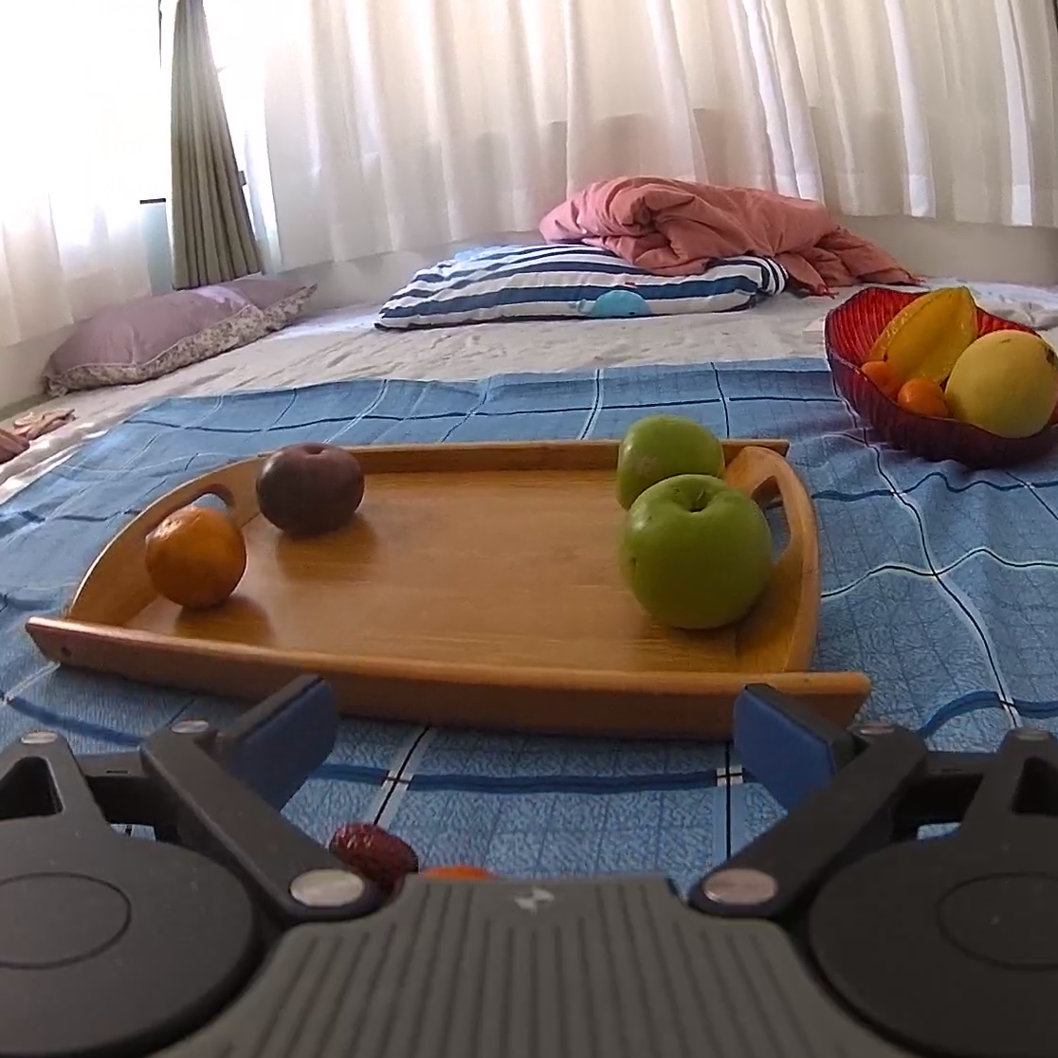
The green apple at (695, 541) needs to end up where the red bowl at (853, 323) is; how far left/right, up/down and forward/back should it go by the camera's axes? (Unit: centimeters)
right 21 centimeters, up 17 centimeters and forward 28 centimeters
For reaching the red bowl at (853, 323), does the tray at (474, 601) go up or down in the picture?
up
Toward the tray at (474, 601): must the green apple shift left or right in the frame?
left
Is the green apple too wide to fit between the fingers when they open to 13 centimeters? Reply YES or NO.
NO
Is the tray at (474, 601) at a larger or smaller distance from the camera than the red bowl at (853, 323)? Say farther or closer.
closer
